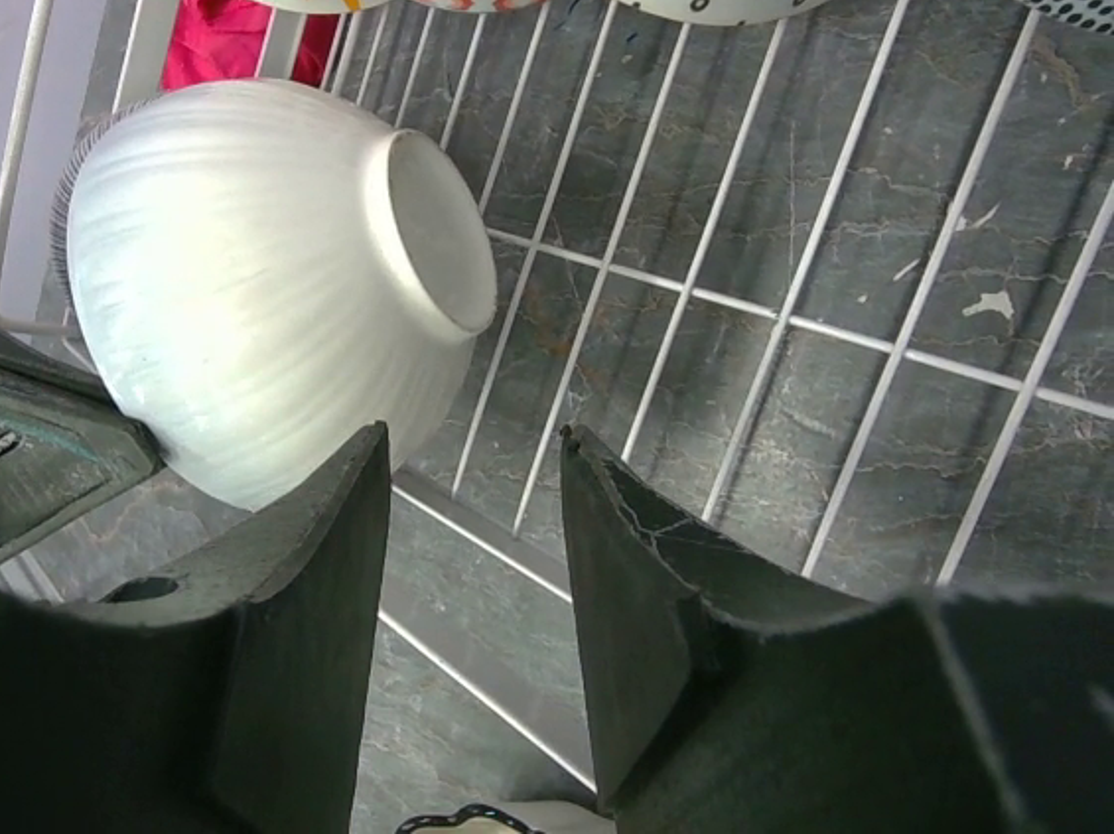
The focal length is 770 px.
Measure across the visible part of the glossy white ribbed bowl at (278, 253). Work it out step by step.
Actual span: about 10.1 cm
Edge pixels: (85, 340), (478, 218)
Apparent span = sqrt((478 - 85)^2 + (340 - 218)^2) = 412 px
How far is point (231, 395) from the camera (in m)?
0.162
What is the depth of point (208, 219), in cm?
16.0
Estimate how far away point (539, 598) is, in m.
0.279
